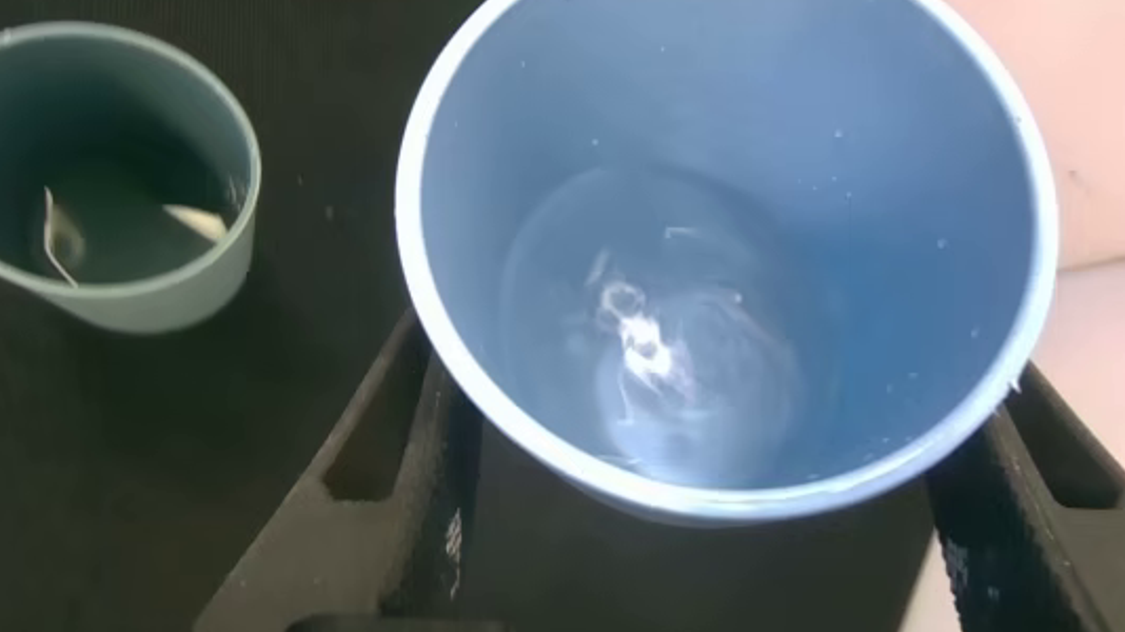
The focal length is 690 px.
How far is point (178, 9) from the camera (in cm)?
27.6
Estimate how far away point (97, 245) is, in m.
0.24
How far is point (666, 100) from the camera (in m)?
0.12
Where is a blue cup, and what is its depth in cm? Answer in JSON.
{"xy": [727, 215], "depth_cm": 13.2}
